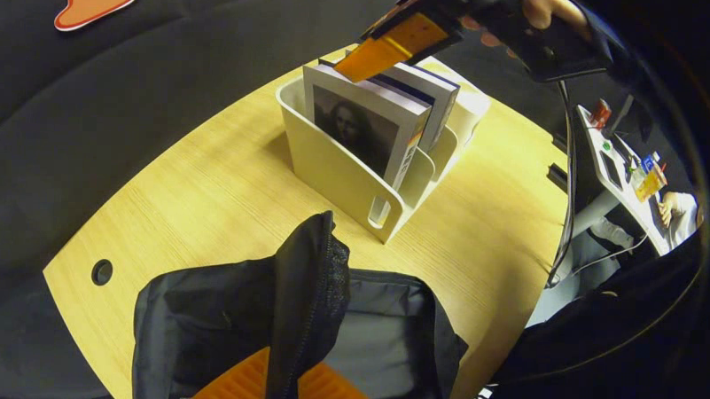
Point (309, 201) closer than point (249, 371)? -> No.
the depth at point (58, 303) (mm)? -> 293
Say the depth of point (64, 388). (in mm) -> 243
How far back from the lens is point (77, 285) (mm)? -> 323
